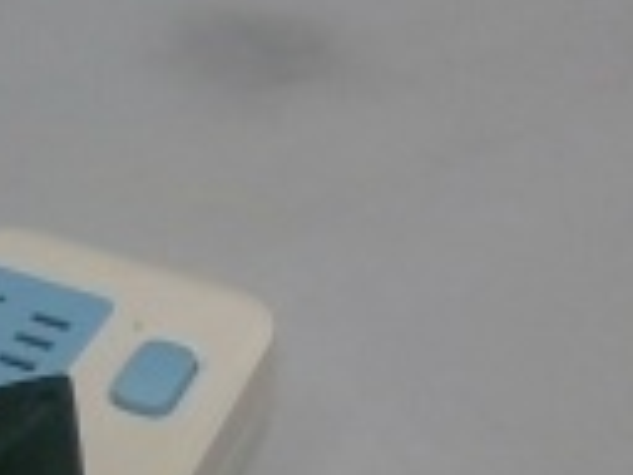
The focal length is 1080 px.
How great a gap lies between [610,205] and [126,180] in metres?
0.144

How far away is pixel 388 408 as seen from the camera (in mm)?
253

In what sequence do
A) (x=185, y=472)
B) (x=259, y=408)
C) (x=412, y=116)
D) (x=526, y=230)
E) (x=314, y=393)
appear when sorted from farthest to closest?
(x=412, y=116), (x=526, y=230), (x=314, y=393), (x=259, y=408), (x=185, y=472)

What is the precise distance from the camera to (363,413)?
251mm

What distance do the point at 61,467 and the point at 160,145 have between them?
0.249 m

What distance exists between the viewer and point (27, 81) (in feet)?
1.144

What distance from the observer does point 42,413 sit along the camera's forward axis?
3.34 inches

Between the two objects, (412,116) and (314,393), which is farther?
(412,116)

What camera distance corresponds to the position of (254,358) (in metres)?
0.221

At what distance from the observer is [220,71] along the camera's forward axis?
0.367 metres

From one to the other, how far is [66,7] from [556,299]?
20.0 cm

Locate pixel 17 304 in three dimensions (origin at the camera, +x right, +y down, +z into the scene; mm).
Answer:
(-58, 14, 226)

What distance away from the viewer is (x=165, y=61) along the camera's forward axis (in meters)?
0.367

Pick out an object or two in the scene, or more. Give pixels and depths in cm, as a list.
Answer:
- power strip (2, 343): 21.6 cm

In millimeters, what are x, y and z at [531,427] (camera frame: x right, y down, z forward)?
(52, 46, 251)

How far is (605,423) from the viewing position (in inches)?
9.99

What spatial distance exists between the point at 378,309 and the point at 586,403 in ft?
0.194

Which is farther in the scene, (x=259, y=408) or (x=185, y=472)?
(x=259, y=408)
